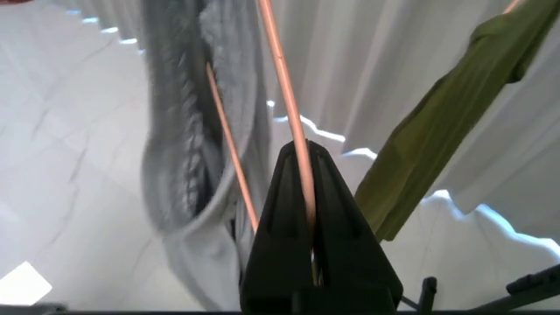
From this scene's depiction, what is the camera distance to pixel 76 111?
1462mm

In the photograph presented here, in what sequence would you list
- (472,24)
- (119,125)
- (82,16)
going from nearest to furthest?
(472,24) < (119,125) < (82,16)

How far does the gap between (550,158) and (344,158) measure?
0.765 meters

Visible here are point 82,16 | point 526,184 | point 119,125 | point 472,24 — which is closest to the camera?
point 472,24

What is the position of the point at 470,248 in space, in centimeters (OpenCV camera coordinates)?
(80.4, 38.2, 114.3)

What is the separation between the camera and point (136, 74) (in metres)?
1.717

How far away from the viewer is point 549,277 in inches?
20.74

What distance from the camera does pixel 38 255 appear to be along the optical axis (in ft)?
3.206

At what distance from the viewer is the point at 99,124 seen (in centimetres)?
141.9

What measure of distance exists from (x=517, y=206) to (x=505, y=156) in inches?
10.70

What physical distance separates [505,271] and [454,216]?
0.265m

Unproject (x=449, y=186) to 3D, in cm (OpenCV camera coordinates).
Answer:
(77.2, 13.5, 123.9)

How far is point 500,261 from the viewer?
111.8 centimetres

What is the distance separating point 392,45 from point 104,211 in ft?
4.185

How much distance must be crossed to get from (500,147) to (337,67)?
69.2cm

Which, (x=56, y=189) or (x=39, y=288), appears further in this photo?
(x=56, y=189)

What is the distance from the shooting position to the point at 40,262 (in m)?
0.963

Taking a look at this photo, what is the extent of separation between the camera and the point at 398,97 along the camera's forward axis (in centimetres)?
114.7

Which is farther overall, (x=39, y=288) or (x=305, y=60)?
(x=305, y=60)

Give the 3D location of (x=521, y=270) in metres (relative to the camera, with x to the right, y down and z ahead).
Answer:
(0.983, 0.458, 1.102)

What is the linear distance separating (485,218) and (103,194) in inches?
65.17

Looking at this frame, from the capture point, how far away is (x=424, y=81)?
1.048 metres

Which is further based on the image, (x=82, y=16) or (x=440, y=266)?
(x=82, y=16)
